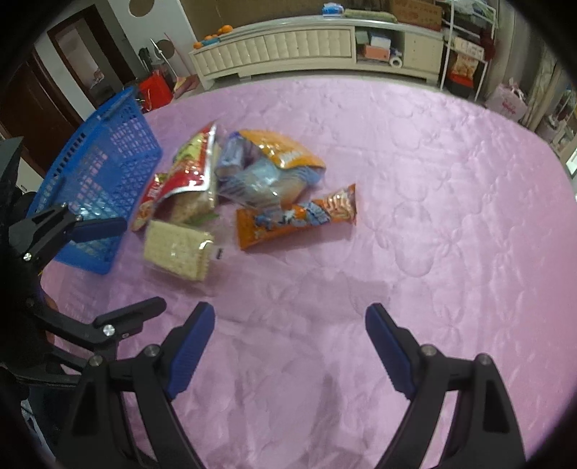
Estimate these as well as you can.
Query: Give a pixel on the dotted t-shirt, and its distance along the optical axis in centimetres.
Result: I can't find the dotted t-shirt in this picture.
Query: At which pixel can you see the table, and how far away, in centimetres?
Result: [432, 180], 18.1 cm
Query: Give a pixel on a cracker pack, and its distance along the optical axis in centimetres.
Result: [176, 249], 17.5 cm
